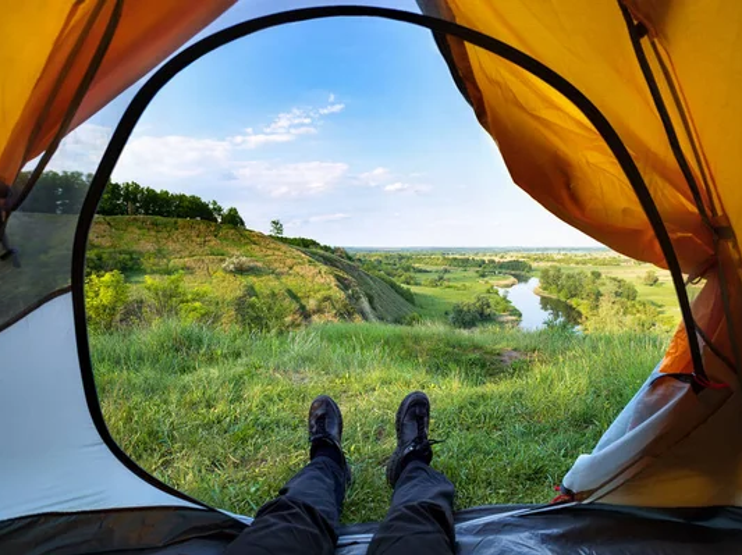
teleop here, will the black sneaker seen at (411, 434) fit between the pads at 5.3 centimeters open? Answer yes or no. no
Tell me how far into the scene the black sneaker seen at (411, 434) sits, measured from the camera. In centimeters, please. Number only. 151
